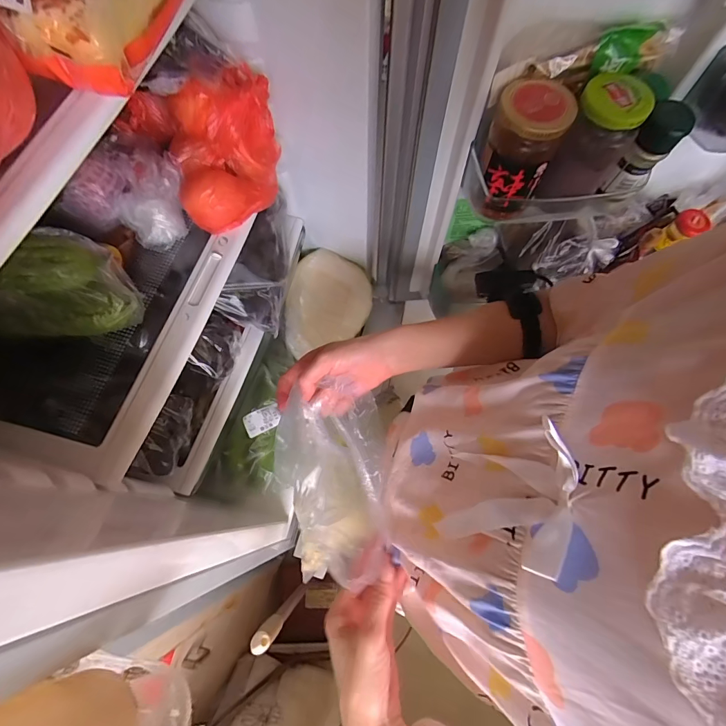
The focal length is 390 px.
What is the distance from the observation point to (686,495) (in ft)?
0.616

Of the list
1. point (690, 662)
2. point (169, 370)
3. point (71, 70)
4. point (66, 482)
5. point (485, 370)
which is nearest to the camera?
point (690, 662)

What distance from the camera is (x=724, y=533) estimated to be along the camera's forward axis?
169 mm

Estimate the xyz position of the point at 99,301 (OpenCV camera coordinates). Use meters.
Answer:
(-0.232, -0.054, 0.340)

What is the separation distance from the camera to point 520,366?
45.1 centimetres

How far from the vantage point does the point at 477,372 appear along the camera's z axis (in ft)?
1.549

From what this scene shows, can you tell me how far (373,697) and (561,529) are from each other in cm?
21.6

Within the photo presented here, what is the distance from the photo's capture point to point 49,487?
0.884ft

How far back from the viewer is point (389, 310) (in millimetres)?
774

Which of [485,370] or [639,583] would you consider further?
[485,370]

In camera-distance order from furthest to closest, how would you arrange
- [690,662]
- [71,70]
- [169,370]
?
[169,370]
[71,70]
[690,662]

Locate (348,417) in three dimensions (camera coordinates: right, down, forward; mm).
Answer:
(-16, 62, 439)

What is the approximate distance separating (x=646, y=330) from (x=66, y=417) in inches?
19.57

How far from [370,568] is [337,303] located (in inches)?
15.81

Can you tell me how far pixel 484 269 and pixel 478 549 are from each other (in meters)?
0.453

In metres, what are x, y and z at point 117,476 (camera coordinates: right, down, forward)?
(-0.212, 0.098, 0.334)

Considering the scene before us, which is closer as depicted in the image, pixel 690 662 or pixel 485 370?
pixel 690 662

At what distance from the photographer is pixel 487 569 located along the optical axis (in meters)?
0.258

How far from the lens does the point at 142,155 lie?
389 mm

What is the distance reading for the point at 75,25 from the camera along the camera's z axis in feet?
0.637

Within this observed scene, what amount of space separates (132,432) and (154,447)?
0.228 ft

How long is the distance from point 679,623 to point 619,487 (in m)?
0.068

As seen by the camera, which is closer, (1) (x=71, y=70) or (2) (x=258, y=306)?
(1) (x=71, y=70)
